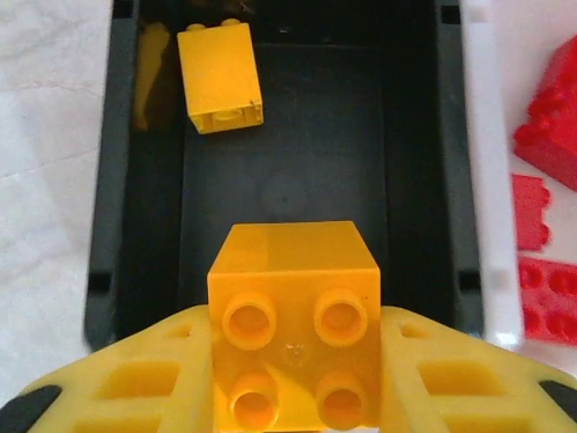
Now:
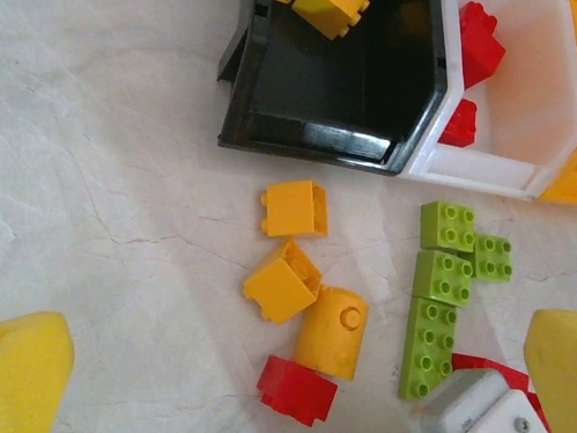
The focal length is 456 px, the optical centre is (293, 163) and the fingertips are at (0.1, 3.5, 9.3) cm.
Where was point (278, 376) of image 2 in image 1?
out of view
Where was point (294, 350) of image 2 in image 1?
out of view
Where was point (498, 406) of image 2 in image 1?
out of view
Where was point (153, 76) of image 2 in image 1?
[70, 293]
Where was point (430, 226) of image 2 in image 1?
out of view
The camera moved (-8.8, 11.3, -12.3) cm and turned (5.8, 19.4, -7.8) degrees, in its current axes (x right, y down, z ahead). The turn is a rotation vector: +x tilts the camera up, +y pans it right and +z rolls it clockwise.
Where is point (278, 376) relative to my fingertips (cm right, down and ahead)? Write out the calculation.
Match in image 1: out of view, so can't triangulate
Depth by eye ~ 23.7 cm
Right of the camera = (x - centre x) * depth / focal length = (278 - 293) * 23.7 / 456 = -0.8 cm
Down from the camera = (y - centre y) * depth / focal length = (376 - 163) * 23.7 / 456 = 11.1 cm
From the fingertips = (right, down, depth) - fingertips = (-0.8, 11.1, 23.7) - (0.1, 3.5, 9.3) = (-0.9, 7.6, 14.4) cm
Is that point where the fingertips would close? no
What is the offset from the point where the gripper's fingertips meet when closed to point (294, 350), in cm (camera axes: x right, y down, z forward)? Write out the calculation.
Match in image 1: out of view, so can't triangulate
Depth by eye ~ 26.9 cm
Right of the camera = (x - centre x) * depth / focal length = (294 - 293) * 26.9 / 456 = 0.1 cm
Down from the camera = (y - centre y) * depth / focal length = (350 - 163) * 26.9 / 456 = 11.0 cm
From the fingertips = (right, down, depth) - fingertips = (0.1, 11.0, 26.9) - (0.1, 3.5, 9.3) = (0.0, 7.5, 17.6) cm
Is that point where the fingertips would close? no
